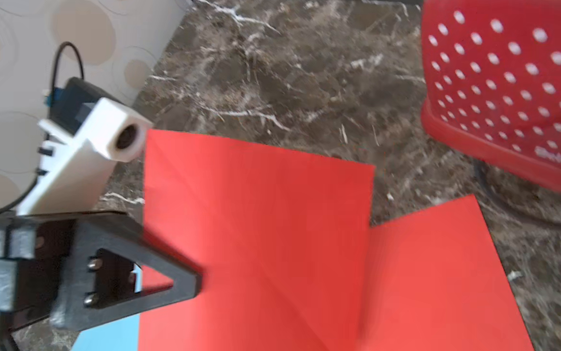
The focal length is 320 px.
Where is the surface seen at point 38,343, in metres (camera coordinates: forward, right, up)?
(0.563, -0.393, -0.260)

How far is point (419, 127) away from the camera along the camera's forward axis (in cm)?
36.5

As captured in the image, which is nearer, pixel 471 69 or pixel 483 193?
pixel 471 69

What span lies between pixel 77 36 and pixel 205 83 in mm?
269

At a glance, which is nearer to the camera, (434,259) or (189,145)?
(189,145)

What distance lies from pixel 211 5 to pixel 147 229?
0.600m

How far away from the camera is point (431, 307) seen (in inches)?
11.22

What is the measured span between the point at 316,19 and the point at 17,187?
0.616 meters

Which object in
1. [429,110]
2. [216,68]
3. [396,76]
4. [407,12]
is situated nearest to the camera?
[429,110]

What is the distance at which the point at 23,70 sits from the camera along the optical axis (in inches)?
25.13

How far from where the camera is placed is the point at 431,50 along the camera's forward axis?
241 mm

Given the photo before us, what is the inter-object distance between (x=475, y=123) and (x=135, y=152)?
27.0 cm

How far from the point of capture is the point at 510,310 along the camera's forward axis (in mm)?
252

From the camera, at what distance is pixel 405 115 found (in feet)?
1.249

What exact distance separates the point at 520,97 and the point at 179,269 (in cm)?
25.0

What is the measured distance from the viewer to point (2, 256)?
7.30 inches

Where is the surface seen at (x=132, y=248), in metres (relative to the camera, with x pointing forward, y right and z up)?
(0.201, -0.086, -0.041)

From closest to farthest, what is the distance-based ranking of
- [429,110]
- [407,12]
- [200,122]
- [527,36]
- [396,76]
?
[527,36] → [429,110] → [396,76] → [407,12] → [200,122]

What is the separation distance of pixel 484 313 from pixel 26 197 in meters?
0.357

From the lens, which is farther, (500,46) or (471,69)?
(471,69)

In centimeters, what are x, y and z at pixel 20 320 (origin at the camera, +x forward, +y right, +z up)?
(18.8, -14.0, -7.5)

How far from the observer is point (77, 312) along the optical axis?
20.0 cm

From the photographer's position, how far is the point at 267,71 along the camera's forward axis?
1.758 feet
